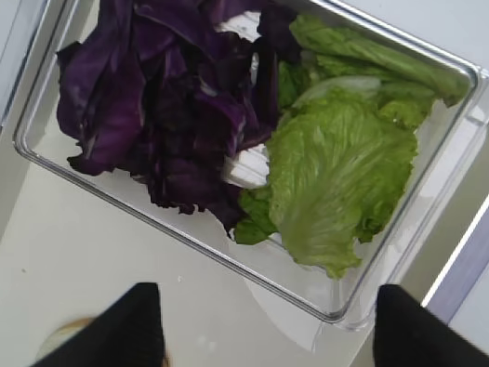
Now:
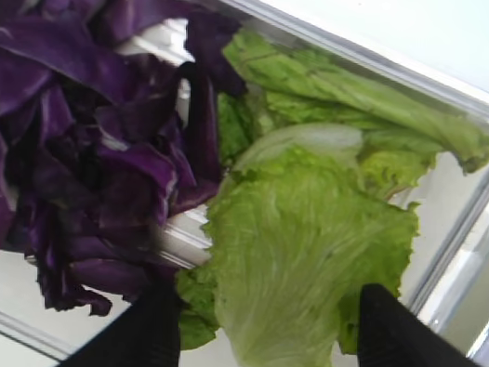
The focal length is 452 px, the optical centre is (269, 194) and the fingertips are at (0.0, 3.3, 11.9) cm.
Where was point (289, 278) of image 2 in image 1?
[326, 178]
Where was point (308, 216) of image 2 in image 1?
[342, 135]
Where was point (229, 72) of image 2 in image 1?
[289, 44]
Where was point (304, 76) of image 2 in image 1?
[343, 42]
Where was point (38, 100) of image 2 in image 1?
[164, 55]
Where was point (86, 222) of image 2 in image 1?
[182, 147]
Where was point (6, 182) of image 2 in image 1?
[141, 105]
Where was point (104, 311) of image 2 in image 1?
[189, 211]
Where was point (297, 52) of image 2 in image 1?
[338, 28]
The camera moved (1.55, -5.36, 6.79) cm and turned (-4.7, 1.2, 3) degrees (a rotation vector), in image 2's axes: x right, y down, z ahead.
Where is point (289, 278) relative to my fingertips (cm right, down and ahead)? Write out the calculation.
Match in image 1: (326, 178)
Lens distortion: small
With the camera's turn undone = (326, 178) rotated by (4.7, -1.2, -3) degrees = (315, 138)
Parallax in y = 138 - 278 = -140 px
Pixels from centre = 138 - 194 = -56 px
Depth = (focal length * move down - pixels from centre * move ahead) / parallax = (452 * (-5.36) - (-56) * 6.79) / (-140) = (-2422.72 - (-380.24)) / (-140) = -2042.48 / (-140) = 14.6 cm
Right of the camera = (x - centre x) * depth / focal length = (289 - 269) * 14.6 / 452 = 0.6 cm
Down from the camera = (y - centre y) * depth / focal length = (278 - 194) * 14.6 / 452 = 2.7 cm
From the fingertips = (right, down, depth) - fingertips = (0.6, 2.7, 14.6) - (0.0, 3.3, 11.9) = (0.6, -0.6, 2.7) cm
Between the fingers? no
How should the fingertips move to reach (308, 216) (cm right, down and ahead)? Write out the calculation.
Match in image 1: (342, 135)
Lens distortion: small
With the camera's turn undone = (342, 135) rotated by (4.7, -1.2, -3) degrees = (329, 93)
Parallax in y = 93 - 216 = -123 px
Pixels from centre = 93 - 194 = -101 px
Depth = (focal length * move down - pixels from centre * move ahead) / parallax = (452 * (-5.36) - (-101) * 6.79) / (-123) = (-2422.72 - (-685.79)) / (-123) = -1736.93 / (-123) = 14.1 cm
Right of the camera = (x - centre x) * depth / focal length = (308 - 269) * 14.1 / 452 = 1.2 cm
Down from the camera = (y - centre y) * depth / focal length = (216 - 194) * 14.1 / 452 = 0.7 cm
From the fingertips = (right, down, depth) - fingertips = (1.2, 0.7, 14.1) - (0.0, 3.3, 11.9) = (1.2, -2.6, 2.2) cm
Between the fingers? no
